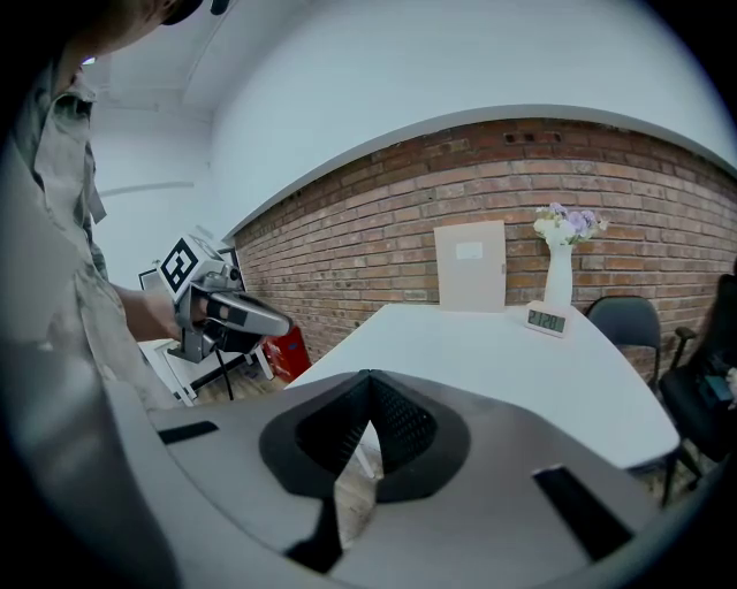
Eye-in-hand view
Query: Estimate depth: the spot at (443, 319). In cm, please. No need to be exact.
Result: 60
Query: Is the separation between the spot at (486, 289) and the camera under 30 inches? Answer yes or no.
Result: yes
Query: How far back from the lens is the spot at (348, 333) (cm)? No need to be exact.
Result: 108
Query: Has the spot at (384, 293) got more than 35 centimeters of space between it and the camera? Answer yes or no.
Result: yes
